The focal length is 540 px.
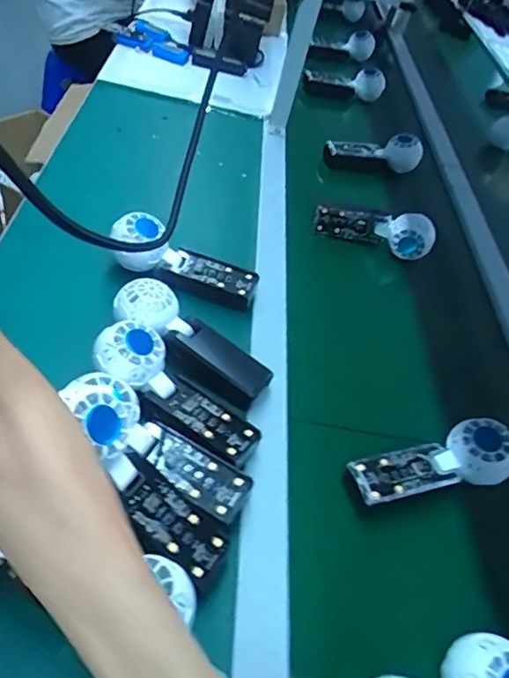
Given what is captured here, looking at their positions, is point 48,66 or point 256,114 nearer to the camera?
point 256,114

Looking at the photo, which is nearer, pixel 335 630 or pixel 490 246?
pixel 335 630

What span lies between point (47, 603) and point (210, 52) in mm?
1134

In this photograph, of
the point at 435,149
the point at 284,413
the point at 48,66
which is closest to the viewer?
the point at 284,413

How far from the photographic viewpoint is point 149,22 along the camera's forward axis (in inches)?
48.97

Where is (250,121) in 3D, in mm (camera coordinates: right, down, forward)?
(-8, -419, 1038)

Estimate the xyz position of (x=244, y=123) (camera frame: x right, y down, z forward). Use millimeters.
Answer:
(-20, -415, 1039)

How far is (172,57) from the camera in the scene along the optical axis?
44.32 inches

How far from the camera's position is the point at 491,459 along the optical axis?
19.52 inches

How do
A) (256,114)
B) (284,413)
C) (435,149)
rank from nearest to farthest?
(284,413), (256,114), (435,149)

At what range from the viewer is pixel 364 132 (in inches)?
42.02

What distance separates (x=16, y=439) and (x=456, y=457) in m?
0.394

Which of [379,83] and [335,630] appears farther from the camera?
[379,83]

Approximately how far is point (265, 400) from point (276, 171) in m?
0.489

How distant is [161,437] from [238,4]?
1090 mm

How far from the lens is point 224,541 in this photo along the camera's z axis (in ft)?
1.341

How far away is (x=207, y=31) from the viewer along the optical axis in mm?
1162

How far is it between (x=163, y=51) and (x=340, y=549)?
1.042 metres

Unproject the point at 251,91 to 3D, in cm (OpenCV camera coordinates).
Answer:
(-0.6, -51.1, 111.2)

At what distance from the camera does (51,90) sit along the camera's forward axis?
6.107ft

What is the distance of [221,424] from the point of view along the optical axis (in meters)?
0.477

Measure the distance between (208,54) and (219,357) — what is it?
0.864 meters

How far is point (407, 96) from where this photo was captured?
1469mm
